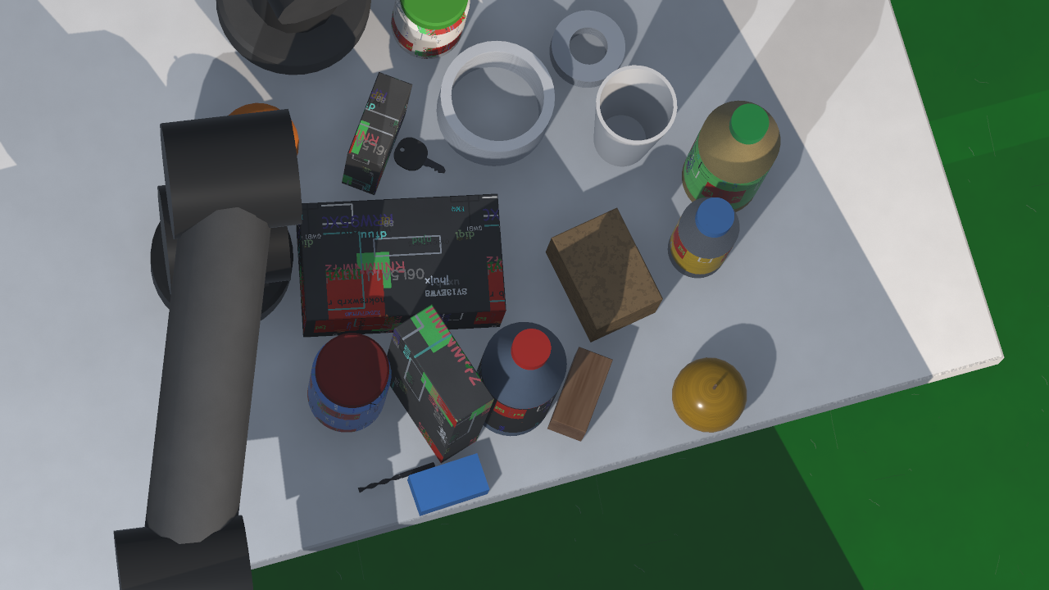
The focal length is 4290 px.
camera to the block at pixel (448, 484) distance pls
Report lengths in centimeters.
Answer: about 345 centimeters
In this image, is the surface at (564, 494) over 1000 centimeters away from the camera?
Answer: no
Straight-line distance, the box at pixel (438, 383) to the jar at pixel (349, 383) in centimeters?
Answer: about 10 centimeters
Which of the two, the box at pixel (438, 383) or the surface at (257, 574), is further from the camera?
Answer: the surface at (257, 574)
